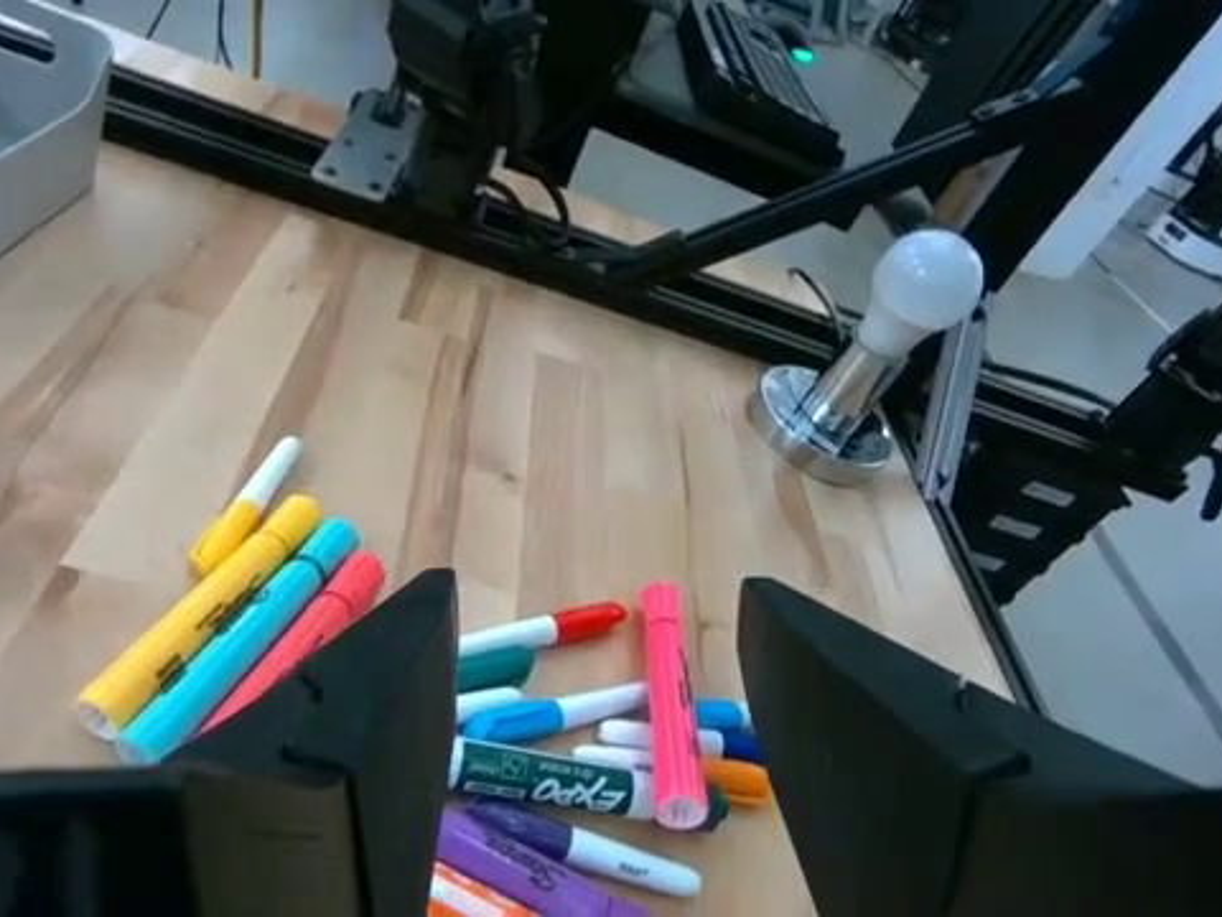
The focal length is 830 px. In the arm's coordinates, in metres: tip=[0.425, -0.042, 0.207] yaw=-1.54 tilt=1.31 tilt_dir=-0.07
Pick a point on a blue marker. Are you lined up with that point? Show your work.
Blue marker: pixel (166, 724)
Going straight down, the gripper lands: below the image
Offset right in the image ≈ -0.071 m
Offset up in the image ≈ 0.081 m
Image right, in the arm's axes = (cos(yaw), sin(yaw)) = (cos(-1.54), sin(-1.54)) = (0.031, -1.000)
Image up, in the arm's axes = (-sin(yaw), cos(yaw)) = (1.000, 0.031)
Move = offset right × image right + offset up × image up = -0.071 × (0.031, -1.000) + 0.081 × (1.000, 0.031) = (0.079, 0.074) m
Goal = tip + move = (0.425, -0.042) + (0.079, 0.074) = (0.504, 0.032) m
Length of the move = √(0.079² + 0.074²) = 0.108 m
Lined up (within 0.02 m)? 0.108 ≥ 0.02, so no
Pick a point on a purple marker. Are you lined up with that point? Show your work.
Purple marker: pixel (479, 852)
Going straight down, the gripper lands: below the image
Offset right in the image ≈ 0.034 m
Offset up in the image ≈ 0.061 m
Image right, in the arm's axes = (cos(yaw), sin(yaw)) = (cos(-1.54), sin(-1.54)) = (0.031, -1.000)
Image up, in the arm's axes = (-sin(yaw), cos(yaw)) = (1.000, 0.031)
Move = offset right × image right + offset up × image up = 0.034 × (0.031, -1.000) + 0.061 × (1.000, 0.031) = (0.062, -0.032) m
Goal = tip + move = (0.425, -0.042) + (0.062, -0.032) = (0.487, -0.074) m
Length of the move = √(0.062² + (-0.032)²) = 0.070 m
Lined up (within 0.02 m)? 0.070 ≥ 0.02, so no
